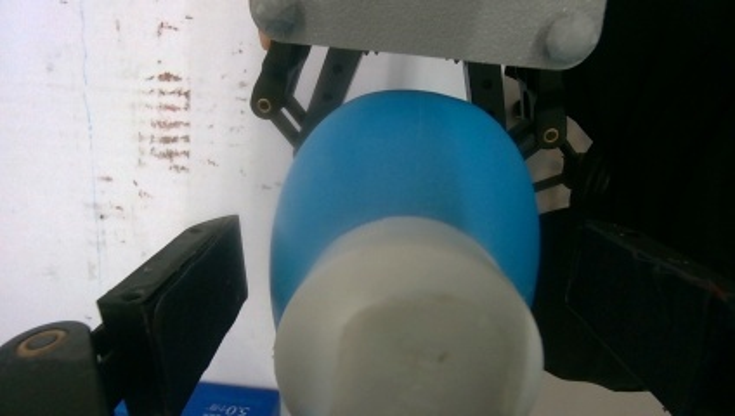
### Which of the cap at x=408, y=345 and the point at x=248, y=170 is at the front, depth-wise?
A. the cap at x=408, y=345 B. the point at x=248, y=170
A

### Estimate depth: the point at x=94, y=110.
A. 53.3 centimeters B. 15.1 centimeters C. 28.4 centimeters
C

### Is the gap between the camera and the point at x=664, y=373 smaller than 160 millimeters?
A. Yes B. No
A

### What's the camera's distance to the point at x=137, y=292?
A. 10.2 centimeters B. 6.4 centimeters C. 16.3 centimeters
B

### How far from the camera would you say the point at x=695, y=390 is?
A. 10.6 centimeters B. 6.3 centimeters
B

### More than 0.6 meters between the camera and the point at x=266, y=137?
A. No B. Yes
A

